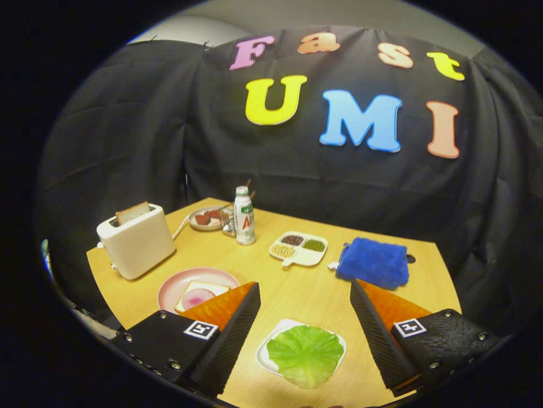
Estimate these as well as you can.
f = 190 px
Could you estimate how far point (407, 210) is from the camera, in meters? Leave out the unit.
0.520
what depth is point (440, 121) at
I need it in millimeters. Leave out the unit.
370
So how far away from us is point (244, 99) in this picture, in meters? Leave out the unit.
0.697
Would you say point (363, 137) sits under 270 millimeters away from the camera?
No.
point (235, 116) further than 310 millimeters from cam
Yes.
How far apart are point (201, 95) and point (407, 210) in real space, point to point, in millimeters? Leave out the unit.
1127
